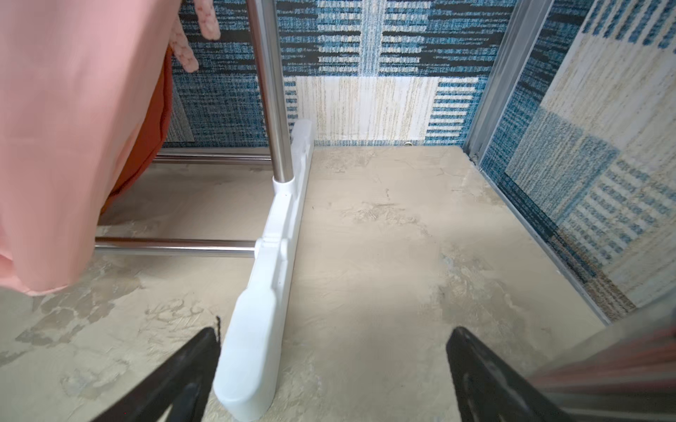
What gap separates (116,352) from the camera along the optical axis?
0.205 meters

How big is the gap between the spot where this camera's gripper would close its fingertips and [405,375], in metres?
0.143

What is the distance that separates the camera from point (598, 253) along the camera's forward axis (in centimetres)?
27.5

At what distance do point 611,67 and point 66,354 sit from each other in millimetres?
593

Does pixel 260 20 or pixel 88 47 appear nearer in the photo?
pixel 88 47

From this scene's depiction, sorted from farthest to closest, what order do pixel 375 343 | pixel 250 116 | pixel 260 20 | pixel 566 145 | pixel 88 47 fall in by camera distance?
pixel 250 116 → pixel 566 145 → pixel 375 343 → pixel 260 20 → pixel 88 47

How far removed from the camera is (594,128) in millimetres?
274

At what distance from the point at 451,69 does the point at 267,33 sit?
356 millimetres

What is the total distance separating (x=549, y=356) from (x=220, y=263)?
334mm

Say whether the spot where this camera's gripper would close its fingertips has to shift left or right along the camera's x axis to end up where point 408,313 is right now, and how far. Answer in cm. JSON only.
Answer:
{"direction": "right", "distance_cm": 7.4}

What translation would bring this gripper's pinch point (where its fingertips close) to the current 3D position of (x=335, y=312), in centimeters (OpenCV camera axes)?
(0.1, 4.5, 13.8)

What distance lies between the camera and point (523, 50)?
366 millimetres

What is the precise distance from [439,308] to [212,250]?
0.800 feet

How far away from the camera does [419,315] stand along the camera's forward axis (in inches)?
9.25

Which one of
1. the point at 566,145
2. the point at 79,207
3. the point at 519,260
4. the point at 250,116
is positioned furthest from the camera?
the point at 250,116

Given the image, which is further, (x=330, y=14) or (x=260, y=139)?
(x=260, y=139)

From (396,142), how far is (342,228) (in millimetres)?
264

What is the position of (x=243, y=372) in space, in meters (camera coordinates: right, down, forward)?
(-0.061, 0.104, 0.161)

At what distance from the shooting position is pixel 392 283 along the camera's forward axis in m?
0.258

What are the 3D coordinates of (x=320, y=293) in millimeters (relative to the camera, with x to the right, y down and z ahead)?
(-14, 83, 248)

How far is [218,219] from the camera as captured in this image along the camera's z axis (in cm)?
32.0

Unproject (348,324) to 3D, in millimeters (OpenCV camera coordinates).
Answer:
(14, 103, 226)

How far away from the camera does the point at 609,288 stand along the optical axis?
0.263 metres

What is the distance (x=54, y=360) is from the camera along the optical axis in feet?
0.652

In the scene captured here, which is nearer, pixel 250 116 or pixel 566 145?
pixel 566 145

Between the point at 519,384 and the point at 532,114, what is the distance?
42.6 cm

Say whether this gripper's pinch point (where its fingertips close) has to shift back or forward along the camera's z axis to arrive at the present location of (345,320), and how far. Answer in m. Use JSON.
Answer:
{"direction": "forward", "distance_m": 0.133}
